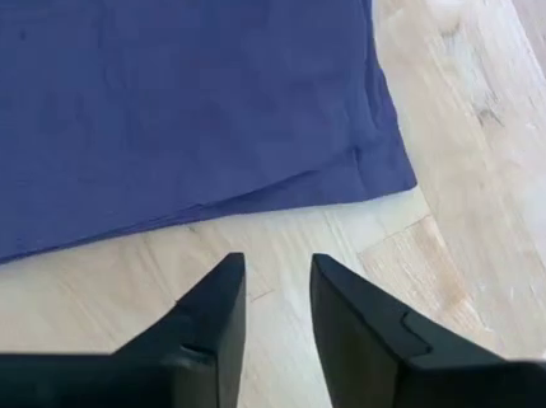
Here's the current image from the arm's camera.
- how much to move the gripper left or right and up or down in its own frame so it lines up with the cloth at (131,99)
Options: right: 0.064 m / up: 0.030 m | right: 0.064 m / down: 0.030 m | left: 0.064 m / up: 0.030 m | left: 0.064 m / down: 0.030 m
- left: 0.064 m / up: 0.030 m
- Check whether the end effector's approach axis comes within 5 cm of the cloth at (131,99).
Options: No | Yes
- No
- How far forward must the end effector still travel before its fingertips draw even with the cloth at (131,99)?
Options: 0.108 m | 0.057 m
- 0.108 m
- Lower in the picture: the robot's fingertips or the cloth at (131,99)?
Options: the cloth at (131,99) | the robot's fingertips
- the robot's fingertips
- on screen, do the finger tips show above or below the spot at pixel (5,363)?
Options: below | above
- above
